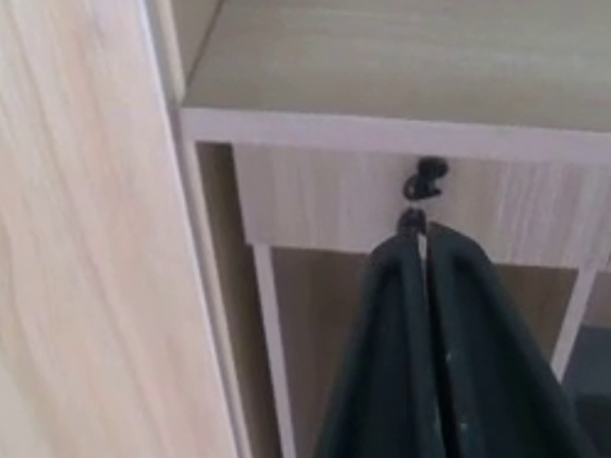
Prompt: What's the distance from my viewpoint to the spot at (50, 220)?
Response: 587 millimetres

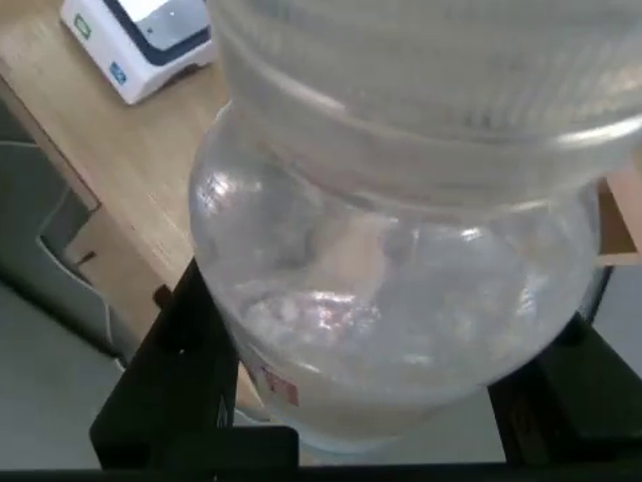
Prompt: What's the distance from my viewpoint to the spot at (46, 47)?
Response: 377 millimetres

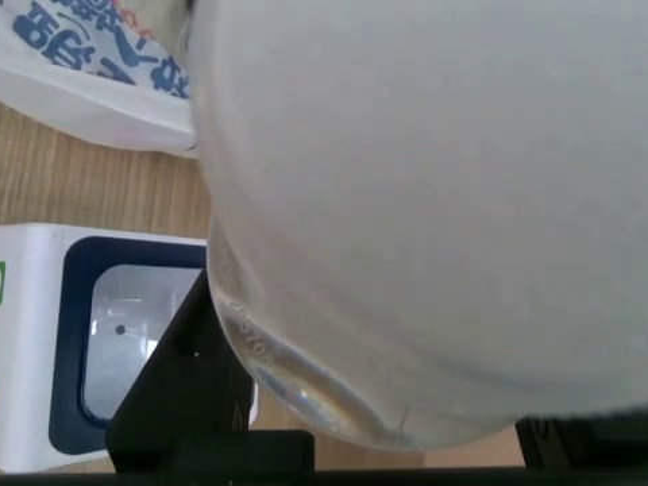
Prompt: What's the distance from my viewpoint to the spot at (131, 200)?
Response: 252 millimetres

